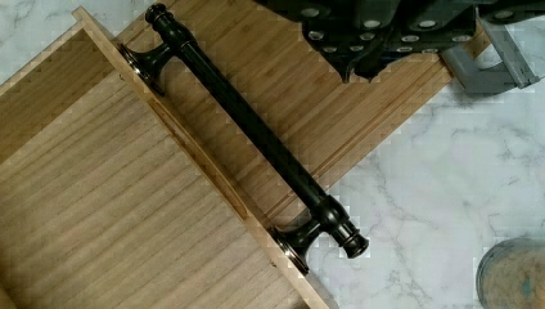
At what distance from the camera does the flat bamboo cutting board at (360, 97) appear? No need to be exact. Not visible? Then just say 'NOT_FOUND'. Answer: 43 cm
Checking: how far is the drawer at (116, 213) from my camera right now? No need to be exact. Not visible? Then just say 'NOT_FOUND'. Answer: 43 cm
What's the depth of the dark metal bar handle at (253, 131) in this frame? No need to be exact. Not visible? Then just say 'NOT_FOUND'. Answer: 37 cm
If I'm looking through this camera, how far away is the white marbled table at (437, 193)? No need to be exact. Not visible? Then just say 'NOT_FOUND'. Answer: 43 cm
